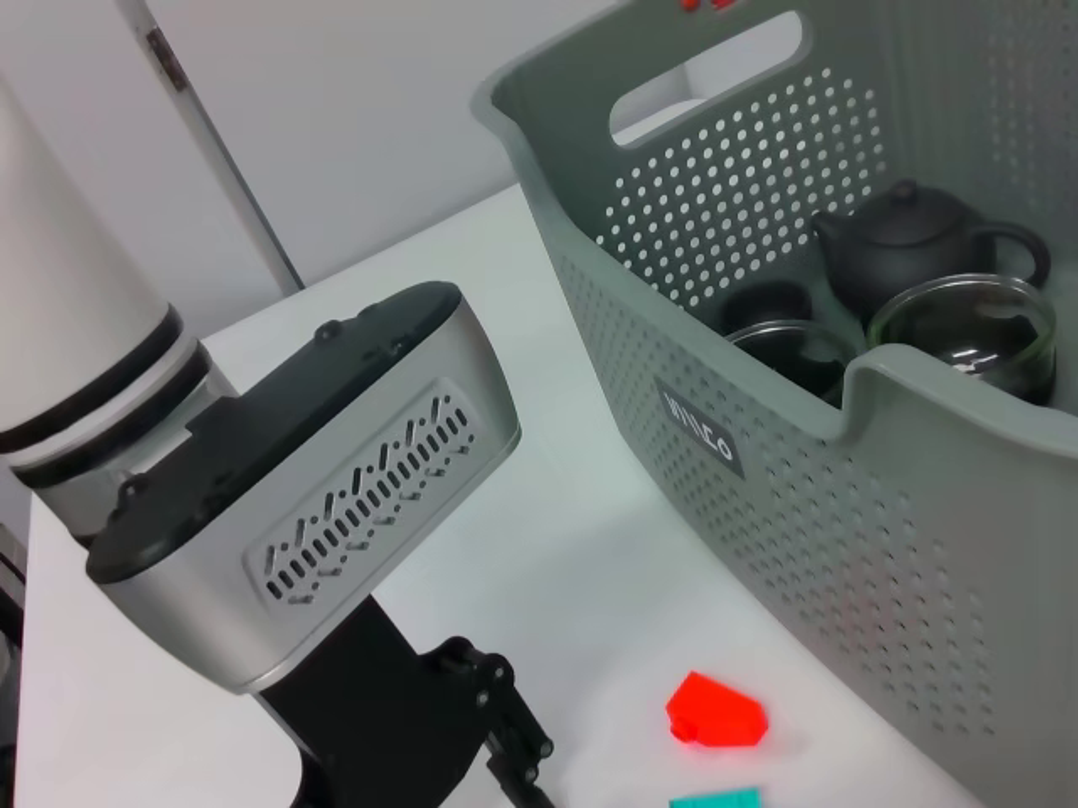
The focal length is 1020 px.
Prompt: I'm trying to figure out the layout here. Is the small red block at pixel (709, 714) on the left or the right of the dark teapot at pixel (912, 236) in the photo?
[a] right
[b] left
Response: b

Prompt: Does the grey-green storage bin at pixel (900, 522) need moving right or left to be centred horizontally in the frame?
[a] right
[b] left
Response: b

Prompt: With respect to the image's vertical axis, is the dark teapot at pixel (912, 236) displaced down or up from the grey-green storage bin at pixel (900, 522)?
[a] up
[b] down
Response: a

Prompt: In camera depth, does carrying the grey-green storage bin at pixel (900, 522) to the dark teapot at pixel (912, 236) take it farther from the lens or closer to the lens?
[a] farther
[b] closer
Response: a

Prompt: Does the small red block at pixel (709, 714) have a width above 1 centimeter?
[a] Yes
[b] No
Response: a

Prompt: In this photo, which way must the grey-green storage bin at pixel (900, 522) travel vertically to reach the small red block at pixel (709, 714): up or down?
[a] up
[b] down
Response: b

